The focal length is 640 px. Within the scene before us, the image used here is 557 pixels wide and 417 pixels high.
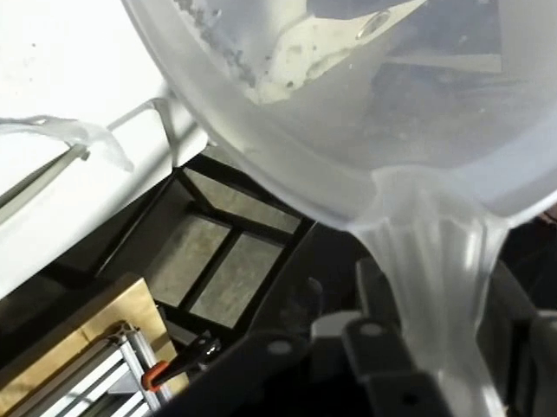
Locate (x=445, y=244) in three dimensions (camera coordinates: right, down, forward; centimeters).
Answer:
(4.0, 0.9, 14.8)

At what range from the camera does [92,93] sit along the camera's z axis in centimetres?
56.9

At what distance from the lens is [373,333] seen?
12.3 cm

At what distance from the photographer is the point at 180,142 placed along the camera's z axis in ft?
2.317

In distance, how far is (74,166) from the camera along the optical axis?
583 mm

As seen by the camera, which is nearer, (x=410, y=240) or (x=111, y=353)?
(x=410, y=240)

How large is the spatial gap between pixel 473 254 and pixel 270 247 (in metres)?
1.516

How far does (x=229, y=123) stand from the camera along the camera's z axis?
17.2cm

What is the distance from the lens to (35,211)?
576 mm

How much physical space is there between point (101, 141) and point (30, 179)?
2.73 inches

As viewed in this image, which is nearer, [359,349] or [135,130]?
[359,349]

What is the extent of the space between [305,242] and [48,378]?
60.9 centimetres

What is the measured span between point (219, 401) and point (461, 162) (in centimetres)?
9.8

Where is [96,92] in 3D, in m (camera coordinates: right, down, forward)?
(-0.159, -0.102, 0.572)

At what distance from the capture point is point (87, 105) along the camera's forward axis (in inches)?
22.40

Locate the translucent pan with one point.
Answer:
(427, 112)

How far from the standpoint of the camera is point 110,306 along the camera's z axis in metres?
0.770

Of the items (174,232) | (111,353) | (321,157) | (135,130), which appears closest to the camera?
(321,157)
